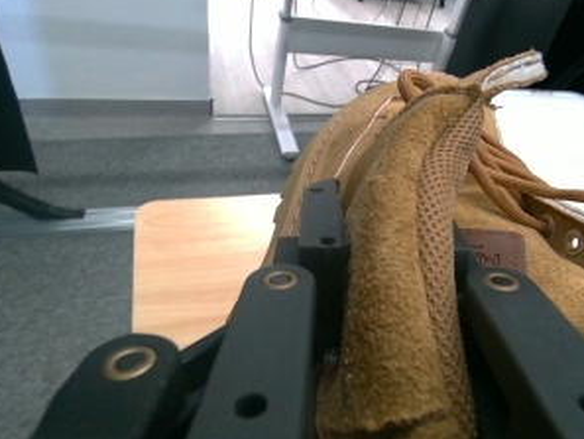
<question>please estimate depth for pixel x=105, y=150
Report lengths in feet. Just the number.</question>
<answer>5.0</answer>
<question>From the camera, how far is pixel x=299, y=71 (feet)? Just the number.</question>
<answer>7.1</answer>
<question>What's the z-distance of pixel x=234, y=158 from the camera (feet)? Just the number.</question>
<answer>5.2</answer>
